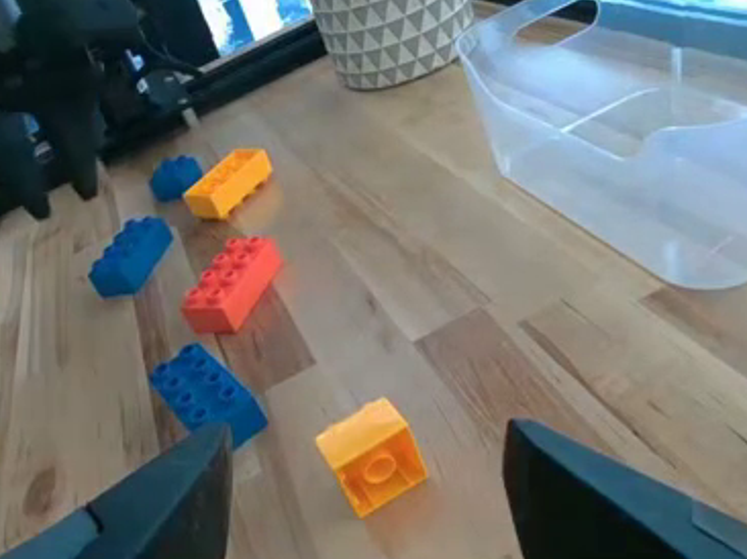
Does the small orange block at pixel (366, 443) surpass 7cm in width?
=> no
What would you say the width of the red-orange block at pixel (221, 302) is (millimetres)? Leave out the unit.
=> 37
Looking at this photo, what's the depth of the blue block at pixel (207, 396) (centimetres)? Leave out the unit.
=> 31.2
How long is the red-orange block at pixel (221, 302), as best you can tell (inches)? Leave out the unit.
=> 2.8
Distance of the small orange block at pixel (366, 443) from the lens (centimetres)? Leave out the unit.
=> 24.2
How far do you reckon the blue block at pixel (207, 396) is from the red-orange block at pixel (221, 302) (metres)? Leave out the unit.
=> 0.075
